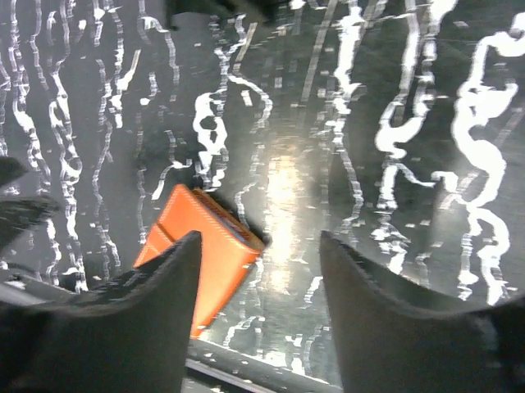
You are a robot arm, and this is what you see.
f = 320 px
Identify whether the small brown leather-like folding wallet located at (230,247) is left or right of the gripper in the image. Left.
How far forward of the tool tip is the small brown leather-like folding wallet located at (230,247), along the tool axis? 38 mm.
